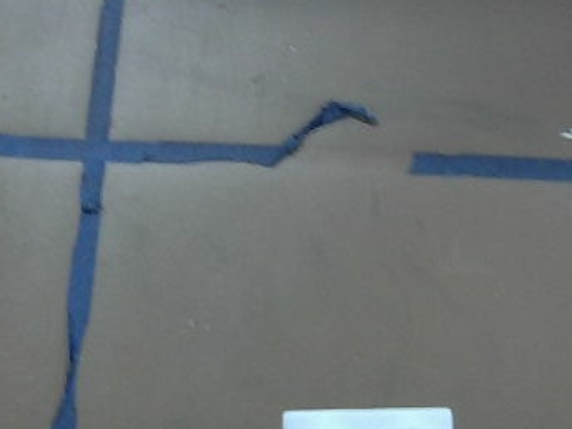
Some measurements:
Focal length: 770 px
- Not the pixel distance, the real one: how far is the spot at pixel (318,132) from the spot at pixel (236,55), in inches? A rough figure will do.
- Just about 2 in.
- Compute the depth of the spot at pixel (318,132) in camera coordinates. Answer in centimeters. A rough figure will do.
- Maybe 33 cm.
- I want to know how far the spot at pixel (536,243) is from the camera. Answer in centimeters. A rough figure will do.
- 31 cm, roughly.
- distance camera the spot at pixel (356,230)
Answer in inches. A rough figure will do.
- It's 13 in away.
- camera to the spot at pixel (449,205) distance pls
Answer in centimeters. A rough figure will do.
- Estimated at 32 cm.
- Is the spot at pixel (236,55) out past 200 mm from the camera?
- yes
